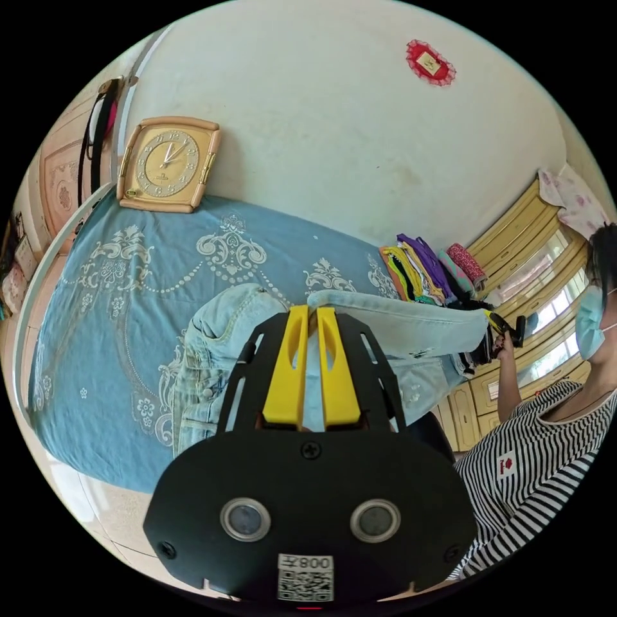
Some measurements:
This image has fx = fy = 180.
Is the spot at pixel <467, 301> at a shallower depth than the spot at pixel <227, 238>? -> No
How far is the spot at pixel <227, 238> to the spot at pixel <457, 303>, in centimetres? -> 143.7 centimetres
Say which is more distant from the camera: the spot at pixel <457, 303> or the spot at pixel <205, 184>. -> The spot at pixel <457, 303>
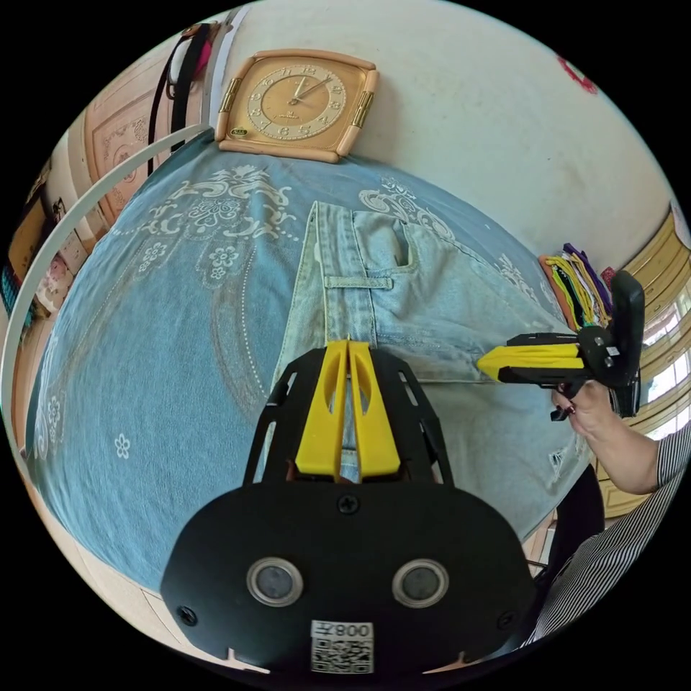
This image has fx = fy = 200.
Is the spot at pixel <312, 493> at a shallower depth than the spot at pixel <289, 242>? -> Yes
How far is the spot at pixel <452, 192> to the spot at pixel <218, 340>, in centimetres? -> 90.3 centimetres
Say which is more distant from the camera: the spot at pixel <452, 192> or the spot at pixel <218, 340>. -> The spot at pixel <452, 192>
